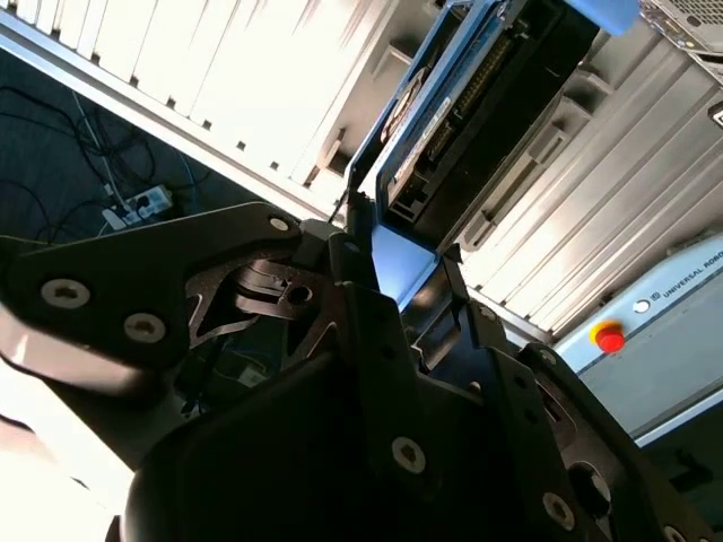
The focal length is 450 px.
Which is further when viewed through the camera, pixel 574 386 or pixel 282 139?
pixel 282 139

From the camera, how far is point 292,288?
0.358ft

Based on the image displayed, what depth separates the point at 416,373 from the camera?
0.090 m

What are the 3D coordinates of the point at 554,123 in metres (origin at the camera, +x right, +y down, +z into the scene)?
(0.189, -0.141, 0.431)

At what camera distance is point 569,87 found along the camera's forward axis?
40.3cm

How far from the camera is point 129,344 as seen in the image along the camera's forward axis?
65mm

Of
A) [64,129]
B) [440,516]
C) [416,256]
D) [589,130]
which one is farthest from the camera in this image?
[64,129]

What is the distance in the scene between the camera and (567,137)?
0.419m

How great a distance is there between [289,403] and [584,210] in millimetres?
495

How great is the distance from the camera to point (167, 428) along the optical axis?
66 mm

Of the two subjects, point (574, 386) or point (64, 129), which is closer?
point (574, 386)

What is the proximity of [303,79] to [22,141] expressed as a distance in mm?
1300

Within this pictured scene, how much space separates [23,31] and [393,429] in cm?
54.0

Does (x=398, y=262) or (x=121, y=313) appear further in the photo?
(x=398, y=262)

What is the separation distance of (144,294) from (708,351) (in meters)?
0.663

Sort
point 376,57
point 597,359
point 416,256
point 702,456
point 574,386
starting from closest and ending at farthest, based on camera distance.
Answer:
point 574,386
point 416,256
point 376,57
point 597,359
point 702,456

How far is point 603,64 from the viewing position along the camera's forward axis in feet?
1.356

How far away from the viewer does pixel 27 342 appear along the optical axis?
6.2 cm

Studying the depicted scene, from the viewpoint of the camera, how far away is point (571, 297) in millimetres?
543

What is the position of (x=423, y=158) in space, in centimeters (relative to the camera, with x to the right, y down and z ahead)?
(1.9, -3.3, 13.2)

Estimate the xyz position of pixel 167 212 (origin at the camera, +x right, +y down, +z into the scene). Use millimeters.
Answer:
(-595, -174, 1379)

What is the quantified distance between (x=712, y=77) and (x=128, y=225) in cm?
144.7

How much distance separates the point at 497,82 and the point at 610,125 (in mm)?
393
